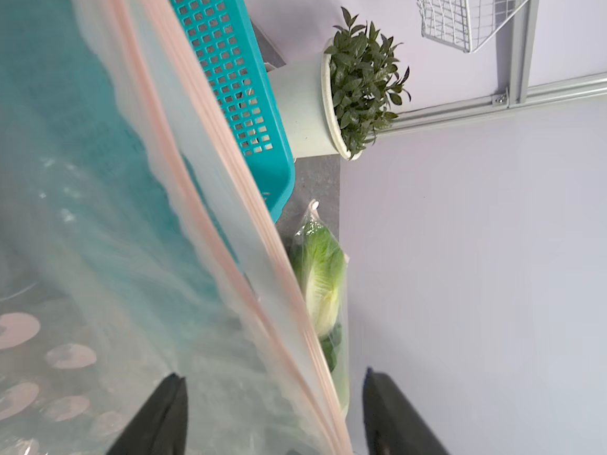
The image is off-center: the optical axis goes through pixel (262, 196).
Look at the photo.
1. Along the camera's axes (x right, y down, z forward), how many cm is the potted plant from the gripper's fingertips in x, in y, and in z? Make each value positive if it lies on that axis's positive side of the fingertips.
(9.4, -18.1, 37.2)
